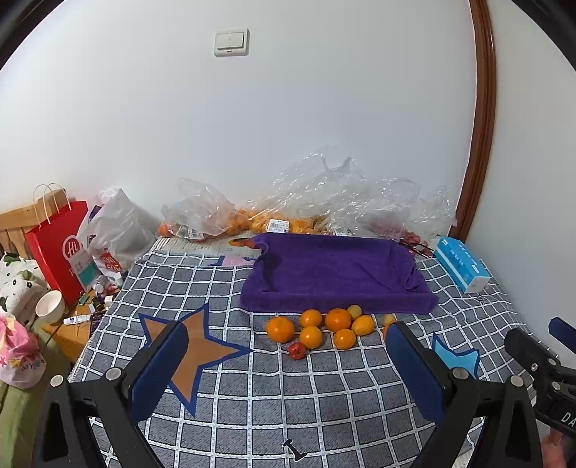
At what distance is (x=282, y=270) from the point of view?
48.0cm

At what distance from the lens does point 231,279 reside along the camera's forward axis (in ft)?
1.463

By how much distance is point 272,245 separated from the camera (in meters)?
0.533

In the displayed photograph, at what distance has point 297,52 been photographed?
0.488 meters

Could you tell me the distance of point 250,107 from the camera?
55.5cm

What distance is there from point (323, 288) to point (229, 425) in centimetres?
29.7

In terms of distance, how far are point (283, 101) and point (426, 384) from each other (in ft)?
2.092

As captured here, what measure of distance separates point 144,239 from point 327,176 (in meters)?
0.544

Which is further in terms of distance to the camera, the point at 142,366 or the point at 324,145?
the point at 324,145

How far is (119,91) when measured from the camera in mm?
476

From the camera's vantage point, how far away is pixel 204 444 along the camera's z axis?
0.574 feet

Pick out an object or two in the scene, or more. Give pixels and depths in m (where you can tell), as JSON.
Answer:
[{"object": "paper bag", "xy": [59, 250]}, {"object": "cloth-lined tray", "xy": [337, 269], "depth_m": 0.496}, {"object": "tissue box", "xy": [461, 262], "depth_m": 0.451}, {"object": "checked tablecloth", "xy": [277, 396], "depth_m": 0.241}]

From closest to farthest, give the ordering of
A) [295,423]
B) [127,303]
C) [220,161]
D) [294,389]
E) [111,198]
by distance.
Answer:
[295,423], [294,389], [127,303], [111,198], [220,161]

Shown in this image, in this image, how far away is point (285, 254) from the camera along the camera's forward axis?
53.0 cm

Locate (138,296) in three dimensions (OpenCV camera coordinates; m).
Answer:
(-0.283, 0.111, 0.369)

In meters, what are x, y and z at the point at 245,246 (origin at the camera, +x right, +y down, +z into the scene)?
(-0.101, 0.029, 0.557)

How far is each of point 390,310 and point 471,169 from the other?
0.619m

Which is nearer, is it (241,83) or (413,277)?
(413,277)
